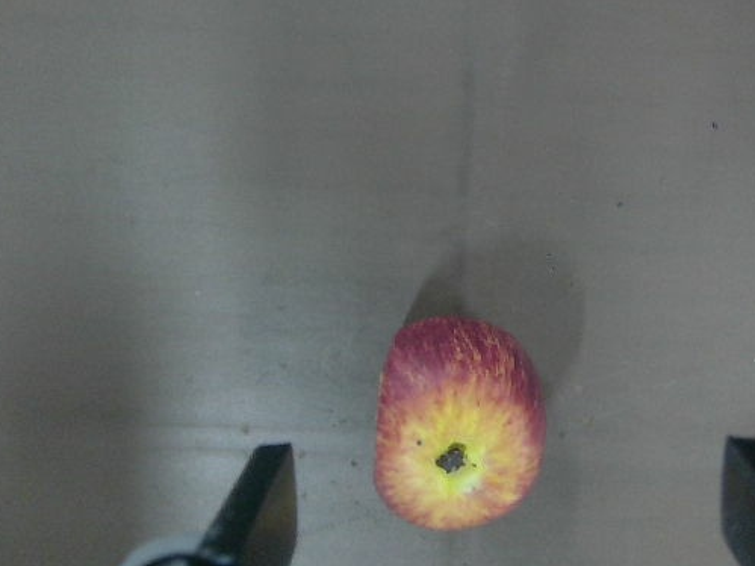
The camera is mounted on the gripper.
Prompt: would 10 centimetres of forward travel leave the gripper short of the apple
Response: No

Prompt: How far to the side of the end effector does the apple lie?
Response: Left: 1.0 centimetres

